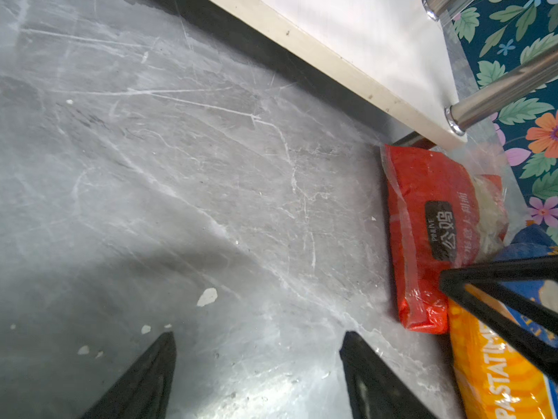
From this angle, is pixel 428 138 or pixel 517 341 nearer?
pixel 517 341

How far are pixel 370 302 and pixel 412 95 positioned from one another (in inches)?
6.77

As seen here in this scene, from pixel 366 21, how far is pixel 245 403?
282 millimetres

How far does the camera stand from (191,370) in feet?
0.41

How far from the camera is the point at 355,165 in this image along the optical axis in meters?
0.25

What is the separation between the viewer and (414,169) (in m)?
0.23

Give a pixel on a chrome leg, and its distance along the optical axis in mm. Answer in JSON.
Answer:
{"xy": [527, 76], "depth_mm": 194}

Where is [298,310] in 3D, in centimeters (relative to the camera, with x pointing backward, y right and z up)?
(-17.1, 1.3, -6.9)

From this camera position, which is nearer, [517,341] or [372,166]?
[517,341]

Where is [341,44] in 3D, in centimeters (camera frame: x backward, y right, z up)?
(-17.4, 4.5, 11.2)

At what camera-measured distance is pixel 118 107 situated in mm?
144

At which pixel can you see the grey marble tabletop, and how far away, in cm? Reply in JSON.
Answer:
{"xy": [157, 182], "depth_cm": 14.4}

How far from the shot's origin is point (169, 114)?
160mm

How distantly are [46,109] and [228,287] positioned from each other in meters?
0.14

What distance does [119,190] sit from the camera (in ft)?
0.43

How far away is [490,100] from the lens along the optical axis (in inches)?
8.39

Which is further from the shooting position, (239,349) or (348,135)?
(348,135)

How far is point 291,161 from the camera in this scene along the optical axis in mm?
207

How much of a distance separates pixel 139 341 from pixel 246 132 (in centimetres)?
15.2
